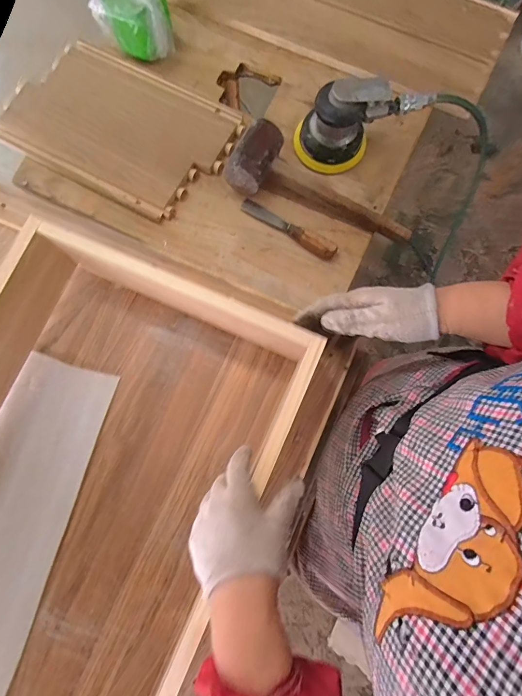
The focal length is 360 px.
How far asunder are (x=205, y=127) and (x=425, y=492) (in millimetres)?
646

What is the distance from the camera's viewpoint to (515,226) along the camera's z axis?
157.1cm

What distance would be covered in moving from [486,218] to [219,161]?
142.5 centimetres

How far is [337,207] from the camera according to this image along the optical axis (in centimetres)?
57.9

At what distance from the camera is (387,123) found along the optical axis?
0.644 metres

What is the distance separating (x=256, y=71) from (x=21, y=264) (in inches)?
21.93

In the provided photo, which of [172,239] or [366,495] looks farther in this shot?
[172,239]

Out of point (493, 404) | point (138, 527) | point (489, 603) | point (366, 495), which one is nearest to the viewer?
point (489, 603)

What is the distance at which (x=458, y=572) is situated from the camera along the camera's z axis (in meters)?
0.181

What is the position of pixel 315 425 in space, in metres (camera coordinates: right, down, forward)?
(0.069, 0.101, 0.465)

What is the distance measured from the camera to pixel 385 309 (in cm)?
36.1

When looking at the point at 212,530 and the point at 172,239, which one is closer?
the point at 212,530

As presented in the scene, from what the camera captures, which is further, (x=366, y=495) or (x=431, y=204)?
(x=431, y=204)

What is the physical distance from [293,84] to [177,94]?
0.212m

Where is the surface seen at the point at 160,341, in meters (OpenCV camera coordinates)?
(-0.142, -0.009, 0.502)

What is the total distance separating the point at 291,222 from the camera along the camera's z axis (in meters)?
0.601

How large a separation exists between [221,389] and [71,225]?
1.064 feet

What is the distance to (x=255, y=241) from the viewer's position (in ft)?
1.924

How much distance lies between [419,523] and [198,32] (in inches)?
34.36

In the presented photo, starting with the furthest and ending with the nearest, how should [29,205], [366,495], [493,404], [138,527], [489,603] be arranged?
[29,205] → [138,527] → [366,495] → [493,404] → [489,603]

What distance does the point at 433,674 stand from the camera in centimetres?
16.4

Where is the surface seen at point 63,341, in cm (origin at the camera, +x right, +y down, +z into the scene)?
(-28.1, -0.9, 50.3)

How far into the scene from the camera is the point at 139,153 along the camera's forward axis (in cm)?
60.7
